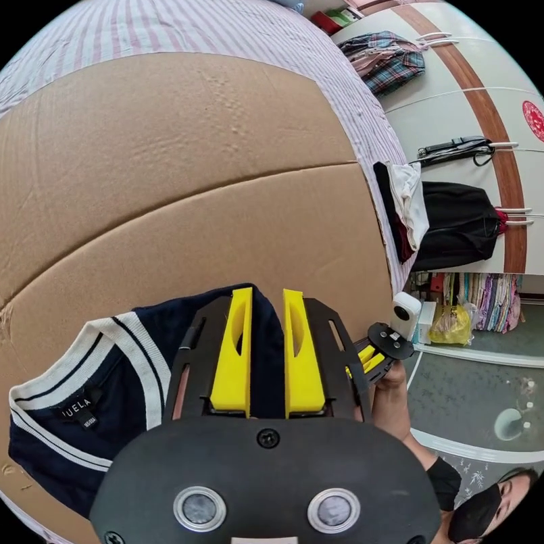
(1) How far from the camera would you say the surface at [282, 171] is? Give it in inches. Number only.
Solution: 12.9
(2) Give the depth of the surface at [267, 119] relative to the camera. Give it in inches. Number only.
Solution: 12.2
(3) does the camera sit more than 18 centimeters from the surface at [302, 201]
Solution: Yes
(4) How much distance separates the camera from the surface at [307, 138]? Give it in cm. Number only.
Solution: 37.6
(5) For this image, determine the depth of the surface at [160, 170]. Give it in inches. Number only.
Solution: 8.0
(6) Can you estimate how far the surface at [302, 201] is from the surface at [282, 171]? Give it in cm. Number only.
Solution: 6.6
